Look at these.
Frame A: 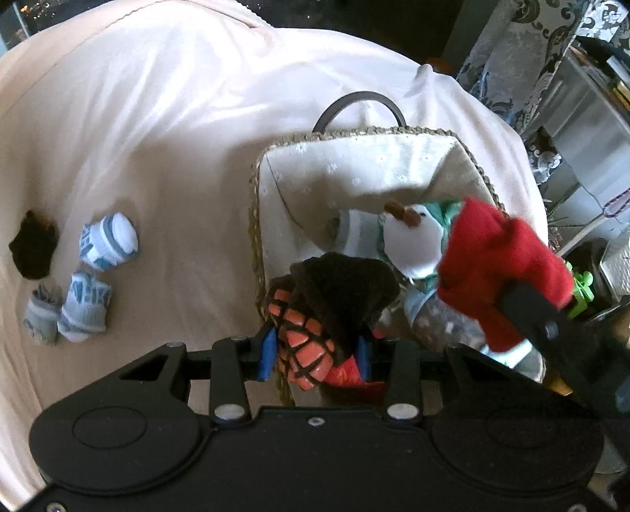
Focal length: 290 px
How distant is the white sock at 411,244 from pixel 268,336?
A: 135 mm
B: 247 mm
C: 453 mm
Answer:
A
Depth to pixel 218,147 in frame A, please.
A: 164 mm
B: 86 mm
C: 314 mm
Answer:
C
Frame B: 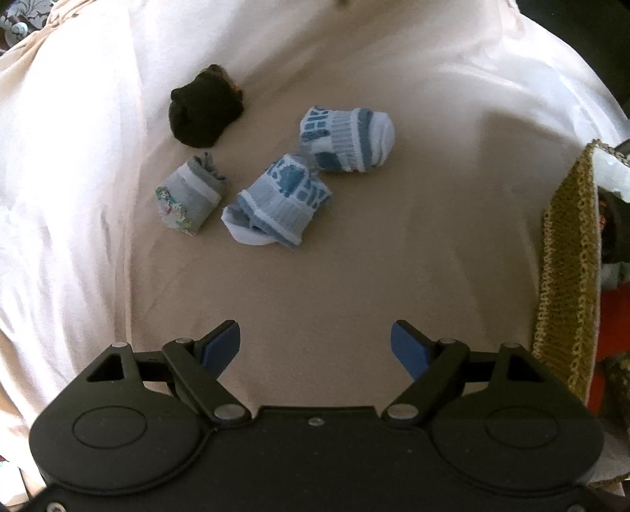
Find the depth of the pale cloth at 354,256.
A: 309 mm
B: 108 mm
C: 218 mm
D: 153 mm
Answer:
C
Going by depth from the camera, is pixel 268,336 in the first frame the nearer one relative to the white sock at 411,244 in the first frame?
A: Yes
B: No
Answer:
A
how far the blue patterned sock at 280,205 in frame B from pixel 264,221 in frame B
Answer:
16 mm
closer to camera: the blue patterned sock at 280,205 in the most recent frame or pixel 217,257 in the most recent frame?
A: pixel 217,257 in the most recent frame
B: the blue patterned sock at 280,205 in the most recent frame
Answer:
B
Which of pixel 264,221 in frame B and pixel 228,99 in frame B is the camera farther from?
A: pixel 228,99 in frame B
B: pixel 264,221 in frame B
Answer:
A
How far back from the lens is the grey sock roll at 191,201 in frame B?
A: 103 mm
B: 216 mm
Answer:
B
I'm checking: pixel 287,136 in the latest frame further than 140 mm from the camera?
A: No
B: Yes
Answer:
B
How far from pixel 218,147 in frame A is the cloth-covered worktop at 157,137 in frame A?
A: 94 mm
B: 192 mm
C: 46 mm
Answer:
A
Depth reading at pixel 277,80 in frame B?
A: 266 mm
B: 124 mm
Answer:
A
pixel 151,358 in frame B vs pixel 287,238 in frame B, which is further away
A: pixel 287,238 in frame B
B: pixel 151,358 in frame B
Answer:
A
